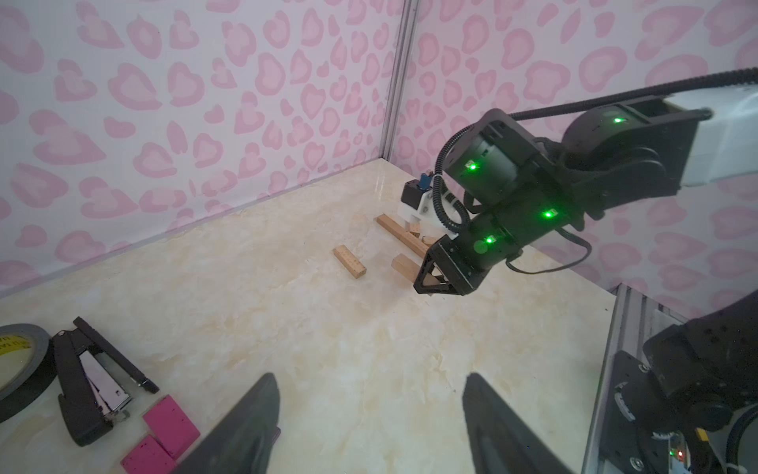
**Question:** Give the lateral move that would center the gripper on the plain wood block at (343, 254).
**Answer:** 5.4 centimetres left.

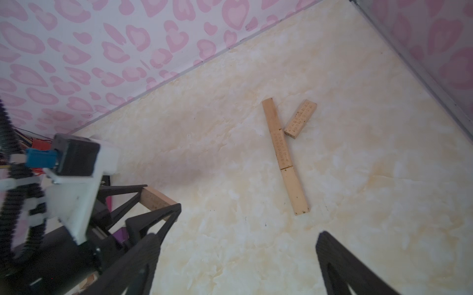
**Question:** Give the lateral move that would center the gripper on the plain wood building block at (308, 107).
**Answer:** 14.3 centimetres right.

